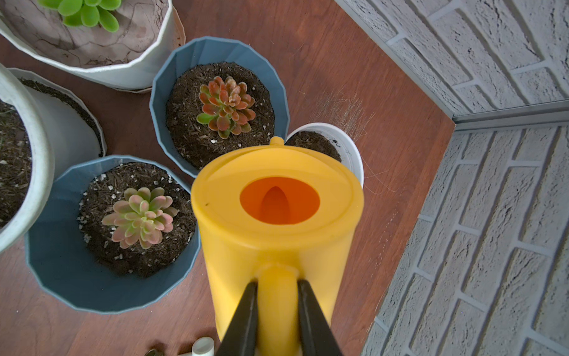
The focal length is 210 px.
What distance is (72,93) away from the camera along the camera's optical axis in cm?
24.6

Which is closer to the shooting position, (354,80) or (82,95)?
(82,95)

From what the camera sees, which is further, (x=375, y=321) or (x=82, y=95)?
(x=375, y=321)

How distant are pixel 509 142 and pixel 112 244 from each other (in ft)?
2.348

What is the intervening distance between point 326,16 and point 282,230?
430mm

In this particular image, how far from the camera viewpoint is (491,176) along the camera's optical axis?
457 mm

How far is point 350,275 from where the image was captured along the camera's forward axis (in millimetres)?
451

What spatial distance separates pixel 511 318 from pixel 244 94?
0.529 m

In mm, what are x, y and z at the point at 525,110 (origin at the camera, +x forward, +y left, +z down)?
(428, -478, -125)

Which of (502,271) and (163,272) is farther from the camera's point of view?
(502,271)

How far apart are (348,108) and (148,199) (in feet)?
1.190

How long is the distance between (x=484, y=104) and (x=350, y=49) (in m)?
0.330

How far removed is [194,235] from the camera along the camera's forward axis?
24.1cm

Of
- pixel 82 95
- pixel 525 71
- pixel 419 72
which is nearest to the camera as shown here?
pixel 82 95

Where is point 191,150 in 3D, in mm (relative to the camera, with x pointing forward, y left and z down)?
(235, 106, -29)

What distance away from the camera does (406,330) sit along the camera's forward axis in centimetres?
47.4

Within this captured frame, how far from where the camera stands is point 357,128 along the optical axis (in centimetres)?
42.4

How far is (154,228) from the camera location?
0.218 m

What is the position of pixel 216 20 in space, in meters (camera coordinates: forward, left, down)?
(0.315, 0.104, -0.225)

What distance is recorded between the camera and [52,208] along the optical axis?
18.4 cm

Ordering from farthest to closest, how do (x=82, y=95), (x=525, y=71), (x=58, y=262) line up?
1. (x=525, y=71)
2. (x=82, y=95)
3. (x=58, y=262)

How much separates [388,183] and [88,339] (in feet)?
1.881

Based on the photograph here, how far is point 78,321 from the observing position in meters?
0.284
